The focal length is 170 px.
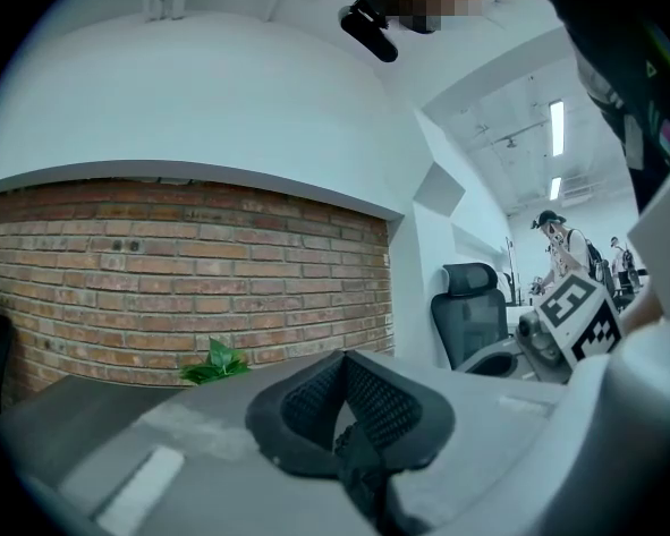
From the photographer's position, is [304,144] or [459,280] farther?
[459,280]

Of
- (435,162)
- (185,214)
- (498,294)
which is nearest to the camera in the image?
(185,214)

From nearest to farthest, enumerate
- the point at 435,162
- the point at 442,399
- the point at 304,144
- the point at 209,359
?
the point at 442,399 → the point at 209,359 → the point at 304,144 → the point at 435,162

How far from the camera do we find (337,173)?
0.596 m

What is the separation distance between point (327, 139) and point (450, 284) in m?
0.811

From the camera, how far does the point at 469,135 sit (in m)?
1.710

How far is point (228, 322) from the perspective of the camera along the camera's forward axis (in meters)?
0.476

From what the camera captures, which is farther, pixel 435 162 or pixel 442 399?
pixel 435 162

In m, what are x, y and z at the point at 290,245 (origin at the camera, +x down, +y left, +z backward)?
(-0.083, 0.162, -0.612)

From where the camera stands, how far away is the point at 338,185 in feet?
1.942

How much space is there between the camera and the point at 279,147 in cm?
48.5

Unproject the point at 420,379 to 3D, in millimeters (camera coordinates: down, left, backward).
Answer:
(56, -42, -72)

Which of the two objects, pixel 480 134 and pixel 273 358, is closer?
pixel 273 358

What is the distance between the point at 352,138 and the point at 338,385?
88.7 cm

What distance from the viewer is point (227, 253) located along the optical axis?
499mm

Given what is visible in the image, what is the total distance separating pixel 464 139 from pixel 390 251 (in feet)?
8.762

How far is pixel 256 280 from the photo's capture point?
53.8cm

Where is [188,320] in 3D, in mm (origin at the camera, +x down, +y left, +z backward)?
(160, 438, -415)

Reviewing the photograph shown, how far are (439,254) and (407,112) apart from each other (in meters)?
0.814

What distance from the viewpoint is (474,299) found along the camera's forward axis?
66.8 centimetres

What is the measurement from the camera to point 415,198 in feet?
2.433

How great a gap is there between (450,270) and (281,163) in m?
0.817

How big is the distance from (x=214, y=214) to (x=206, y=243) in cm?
9.9
